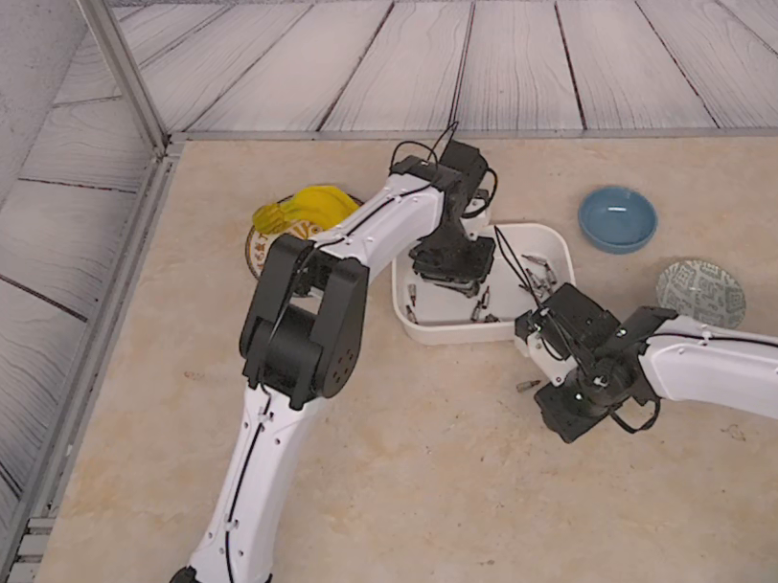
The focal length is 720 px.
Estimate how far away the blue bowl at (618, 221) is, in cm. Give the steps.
Physical span: about 11.5 cm
Edges: (580, 221), (657, 221)
Span in the image = 657 - 580 = 77 px
Depth = focal length * physical span / span in the image = 720 * 11.5 / 77 = 107.5 cm
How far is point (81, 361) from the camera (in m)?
1.018
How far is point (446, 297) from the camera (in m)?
1.021
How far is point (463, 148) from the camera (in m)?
0.902
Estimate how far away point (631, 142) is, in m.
1.240
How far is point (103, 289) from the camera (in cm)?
109.1
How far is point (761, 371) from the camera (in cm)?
54.6
